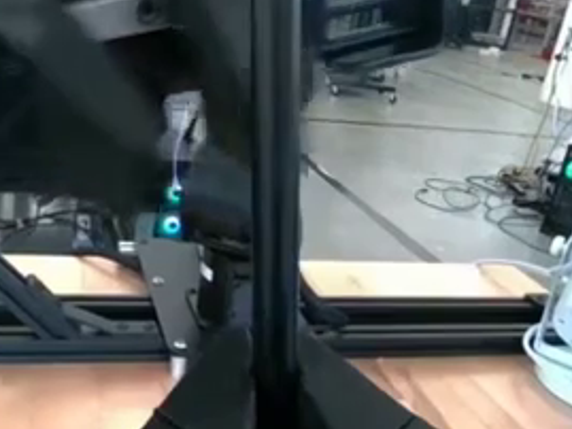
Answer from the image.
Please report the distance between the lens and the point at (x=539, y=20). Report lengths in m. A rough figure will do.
Approx. 4.93 m.
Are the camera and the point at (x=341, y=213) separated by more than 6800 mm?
No.
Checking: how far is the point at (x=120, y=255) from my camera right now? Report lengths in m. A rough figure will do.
Approx. 0.67 m.
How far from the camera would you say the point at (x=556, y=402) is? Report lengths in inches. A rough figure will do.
Approx. 23 in.
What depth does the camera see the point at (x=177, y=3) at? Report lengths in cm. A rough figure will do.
Approx. 16 cm.
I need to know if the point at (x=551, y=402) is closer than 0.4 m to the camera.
No.
